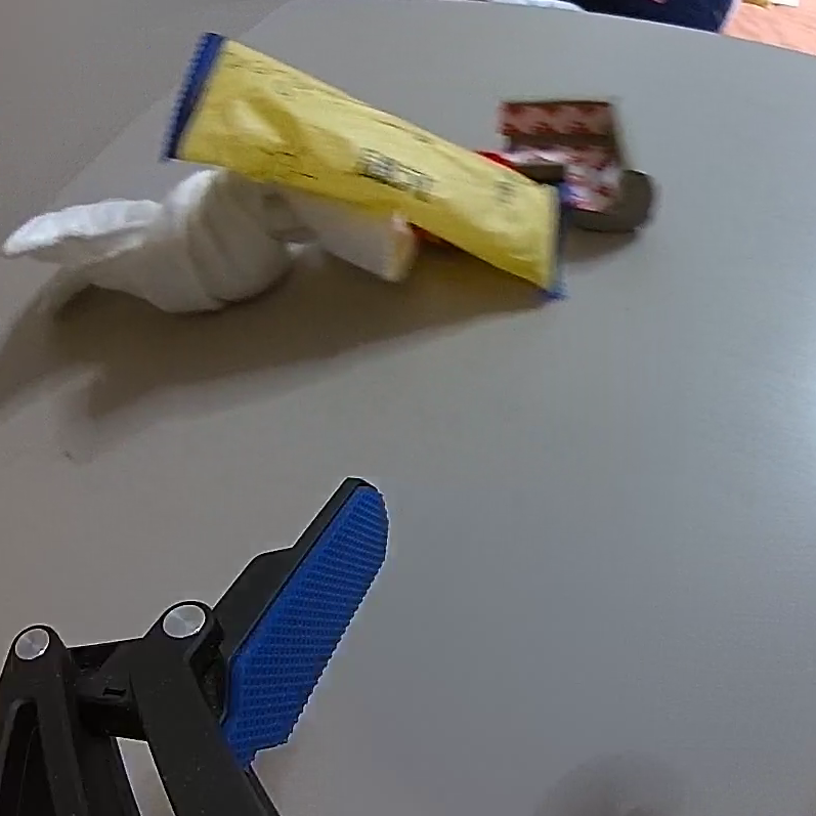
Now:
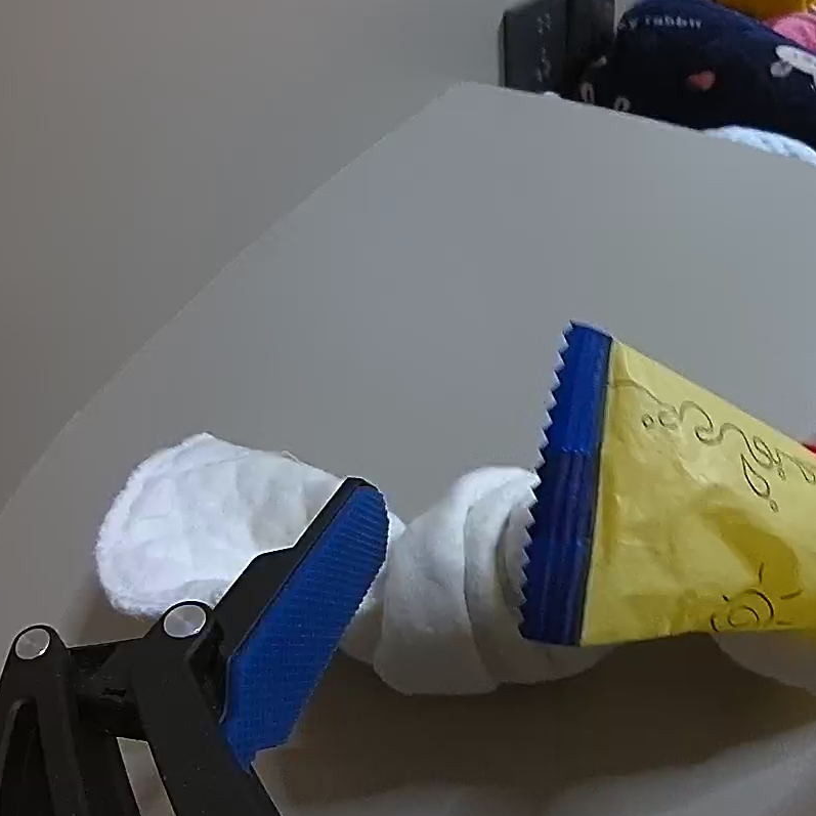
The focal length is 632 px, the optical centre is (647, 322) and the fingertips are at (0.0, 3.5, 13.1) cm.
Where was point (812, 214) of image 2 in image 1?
[563, 49]
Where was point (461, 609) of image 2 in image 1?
[185, 259]
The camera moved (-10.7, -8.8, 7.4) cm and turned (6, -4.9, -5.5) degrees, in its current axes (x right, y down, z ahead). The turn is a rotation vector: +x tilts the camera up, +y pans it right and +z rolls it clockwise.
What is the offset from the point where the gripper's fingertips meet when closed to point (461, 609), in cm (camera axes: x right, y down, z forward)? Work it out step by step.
In image 1: (185, 259)
Lens distortion: too large to triangulate
Depth by eye ≈ 11.8 cm
Right of the camera ≈ -3.9 cm
Down from the camera ≈ 6.0 cm
From the fingertips = (right, down, depth) - fingertips = (-3.9, 6.0, 11.8) - (0.0, 3.5, 13.1) = (-3.9, 2.5, -1.3) cm
Between the fingers? no
